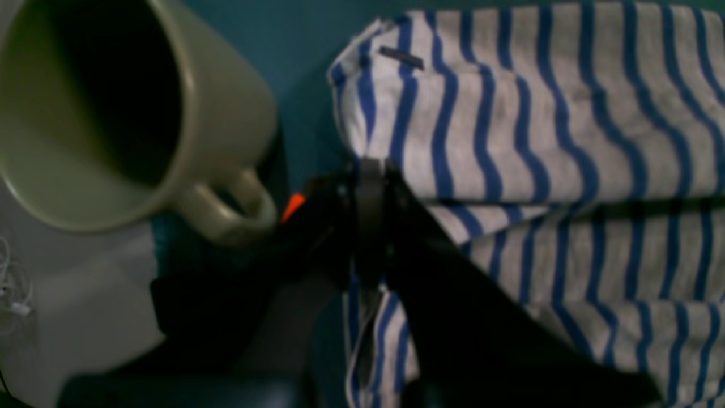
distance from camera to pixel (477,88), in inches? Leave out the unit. 6.0
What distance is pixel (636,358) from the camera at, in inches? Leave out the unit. 6.4
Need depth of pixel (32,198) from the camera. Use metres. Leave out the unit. 0.114
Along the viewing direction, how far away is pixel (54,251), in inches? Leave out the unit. 9.3
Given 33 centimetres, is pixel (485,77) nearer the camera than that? Yep
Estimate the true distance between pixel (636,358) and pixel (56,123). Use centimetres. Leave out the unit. 30.6
